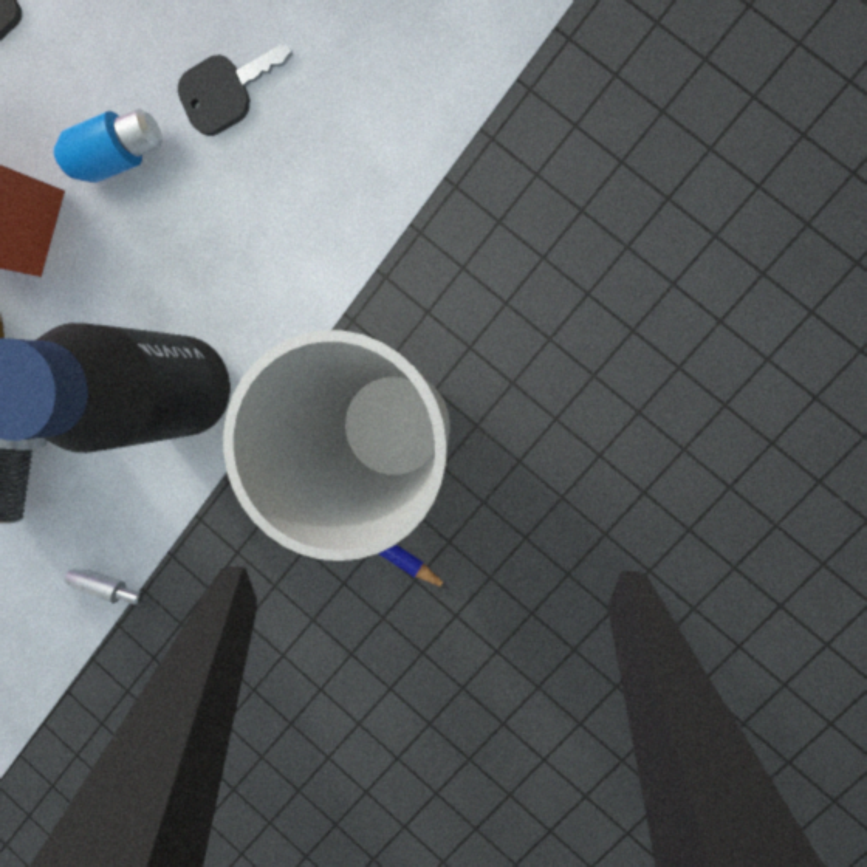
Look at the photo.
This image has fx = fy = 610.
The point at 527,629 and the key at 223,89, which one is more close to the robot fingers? the point at 527,629
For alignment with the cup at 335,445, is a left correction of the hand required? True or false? true
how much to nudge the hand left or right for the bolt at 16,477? left by 184 millimetres
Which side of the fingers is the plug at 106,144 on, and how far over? left by 131 millimetres
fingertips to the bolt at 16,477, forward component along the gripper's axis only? approximately 106 millimetres
